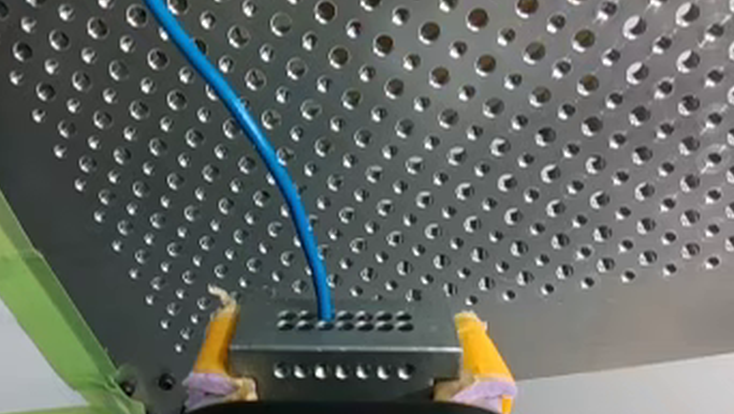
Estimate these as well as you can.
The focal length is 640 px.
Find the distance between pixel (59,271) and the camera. 36.5cm
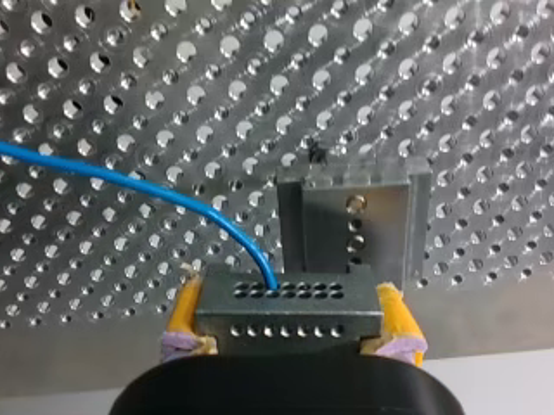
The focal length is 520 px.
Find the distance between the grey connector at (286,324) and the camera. 11.3cm
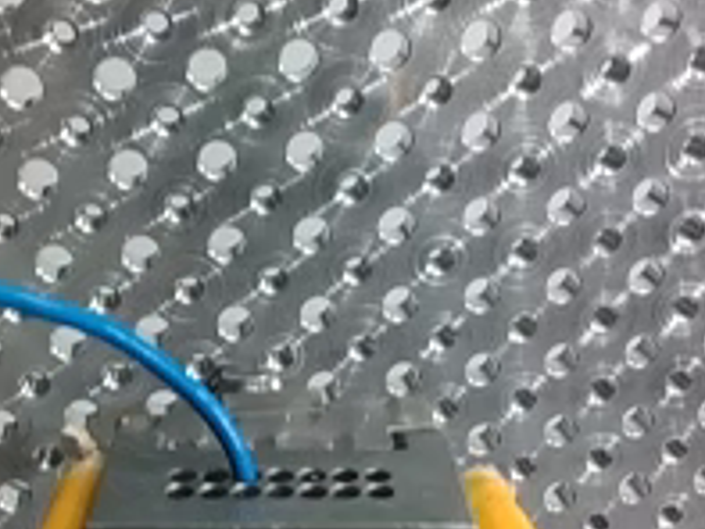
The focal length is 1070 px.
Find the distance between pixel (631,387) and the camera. 28.0cm
